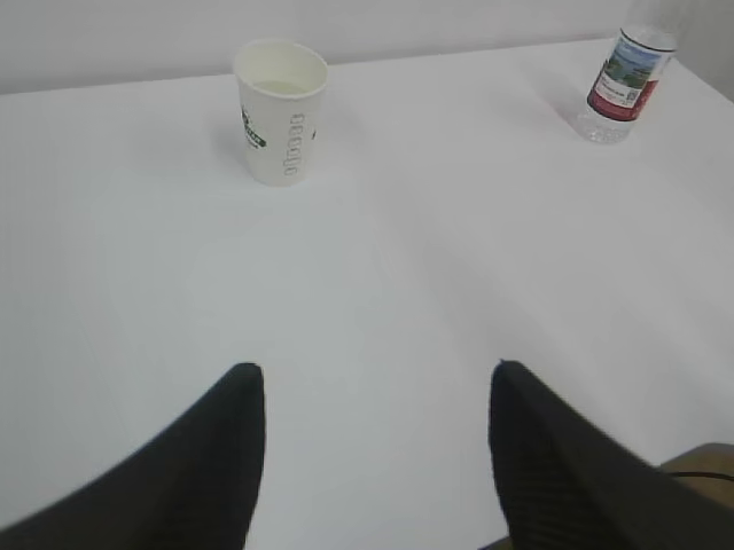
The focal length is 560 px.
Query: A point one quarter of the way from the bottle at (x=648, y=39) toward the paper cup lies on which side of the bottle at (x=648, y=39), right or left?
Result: left
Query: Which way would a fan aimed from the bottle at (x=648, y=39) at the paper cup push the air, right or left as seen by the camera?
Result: left
